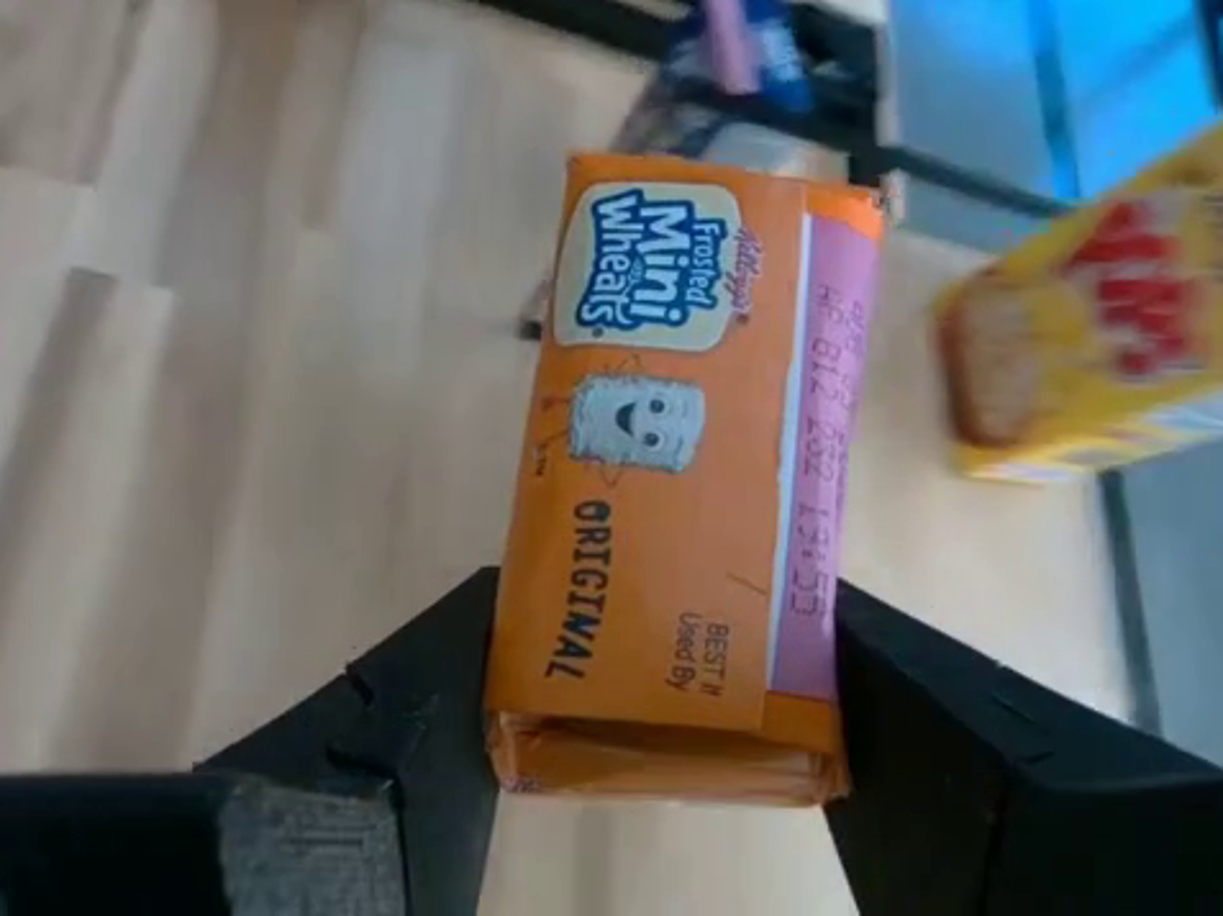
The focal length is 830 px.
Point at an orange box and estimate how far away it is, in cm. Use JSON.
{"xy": [660, 668], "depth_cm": 8.0}
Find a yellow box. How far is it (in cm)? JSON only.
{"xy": [1173, 322], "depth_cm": 23.0}
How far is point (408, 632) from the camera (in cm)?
8.4
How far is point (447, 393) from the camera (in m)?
0.401
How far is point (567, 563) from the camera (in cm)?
8.4
